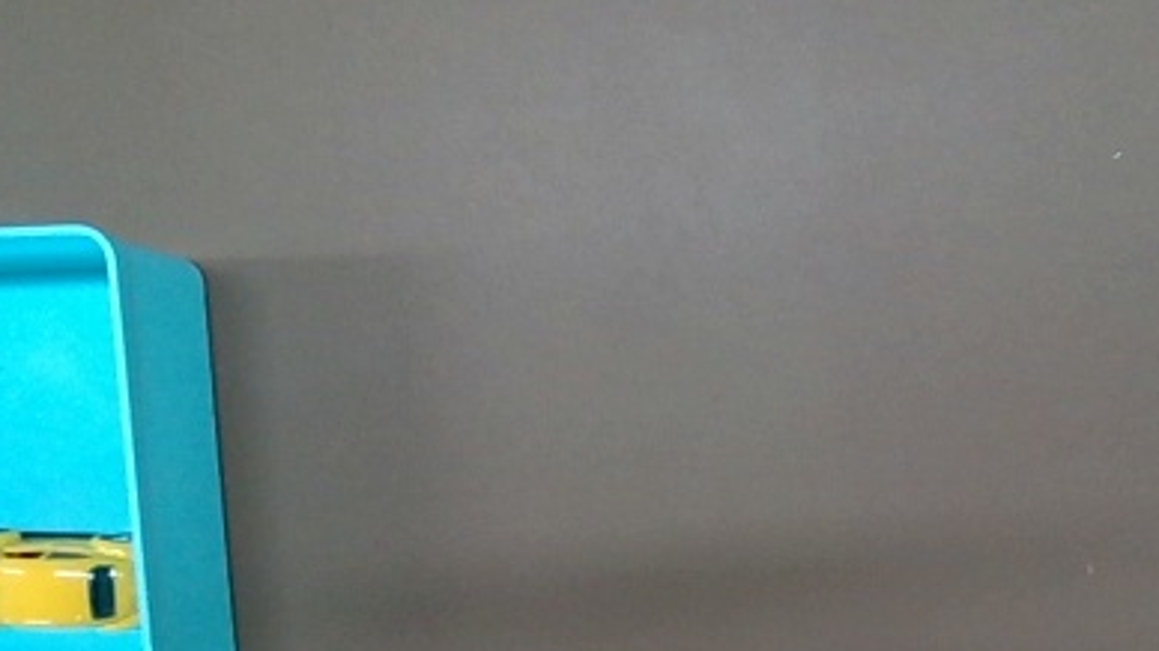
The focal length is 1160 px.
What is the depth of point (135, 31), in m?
0.553
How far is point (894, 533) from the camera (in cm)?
56.9
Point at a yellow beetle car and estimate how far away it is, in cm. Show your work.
Pixel: (10, 577)
Endpoints: (43, 533), (43, 628)
Span in the image = 628 - 533 = 95 px
True span: about 4.8 cm
Distance from the camera = focal length * true span / span in the image = 1160 * 4.8 / 95 = 58.6 cm
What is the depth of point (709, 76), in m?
0.547
